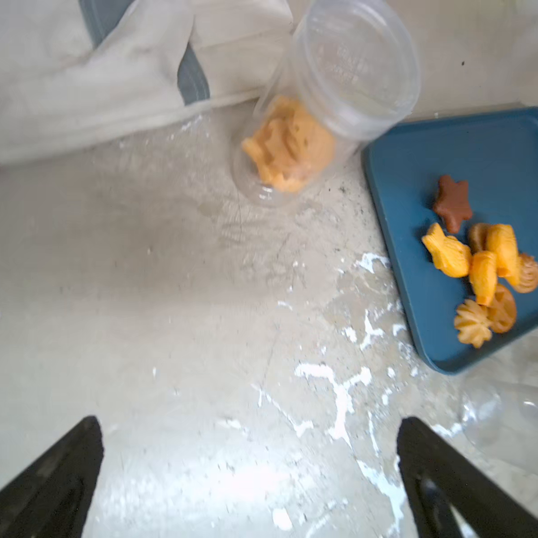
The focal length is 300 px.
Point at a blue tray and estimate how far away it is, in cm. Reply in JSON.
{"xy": [498, 153], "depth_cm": 34.6}
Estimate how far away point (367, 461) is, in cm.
24.4
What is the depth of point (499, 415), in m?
0.285
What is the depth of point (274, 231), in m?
0.243
